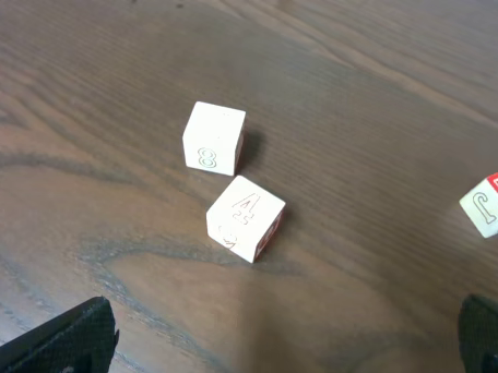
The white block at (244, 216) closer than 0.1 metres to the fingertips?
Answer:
Yes
